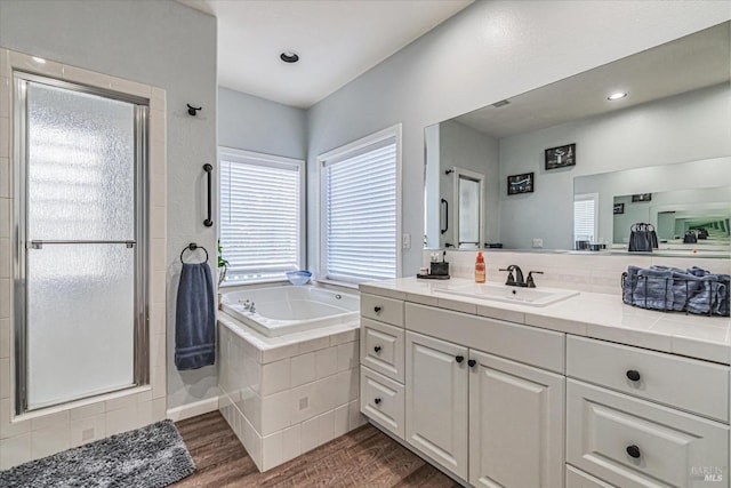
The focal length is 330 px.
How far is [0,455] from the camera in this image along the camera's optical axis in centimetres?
170

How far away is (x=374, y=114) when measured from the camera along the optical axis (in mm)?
2879

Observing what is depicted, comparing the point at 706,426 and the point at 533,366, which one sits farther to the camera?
the point at 533,366

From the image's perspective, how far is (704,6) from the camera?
1353 mm

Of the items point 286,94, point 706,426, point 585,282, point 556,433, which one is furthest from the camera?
point 286,94

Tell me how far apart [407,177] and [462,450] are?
1825 millimetres

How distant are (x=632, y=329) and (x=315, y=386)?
4.96 feet

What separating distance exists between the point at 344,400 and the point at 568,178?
1.79 metres

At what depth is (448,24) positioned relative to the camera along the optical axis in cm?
227

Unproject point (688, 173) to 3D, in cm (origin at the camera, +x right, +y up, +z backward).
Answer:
(137, 30, -141)

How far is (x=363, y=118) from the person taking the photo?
2.99 metres

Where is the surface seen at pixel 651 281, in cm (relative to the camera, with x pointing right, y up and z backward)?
(107, -14, -125)

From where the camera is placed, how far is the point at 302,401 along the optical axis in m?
1.84

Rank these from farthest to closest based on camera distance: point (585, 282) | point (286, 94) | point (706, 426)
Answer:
1. point (286, 94)
2. point (585, 282)
3. point (706, 426)

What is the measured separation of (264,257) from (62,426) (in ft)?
6.69

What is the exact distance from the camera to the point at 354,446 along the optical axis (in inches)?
75.4

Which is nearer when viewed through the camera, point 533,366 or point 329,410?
point 533,366

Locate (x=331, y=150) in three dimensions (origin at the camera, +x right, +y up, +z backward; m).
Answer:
(-0.34, 0.96, -3.39)

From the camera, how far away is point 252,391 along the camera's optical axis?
1817 mm

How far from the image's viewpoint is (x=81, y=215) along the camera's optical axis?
195 centimetres

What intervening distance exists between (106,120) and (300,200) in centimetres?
199

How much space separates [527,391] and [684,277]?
69 centimetres

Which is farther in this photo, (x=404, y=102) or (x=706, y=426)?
(x=404, y=102)
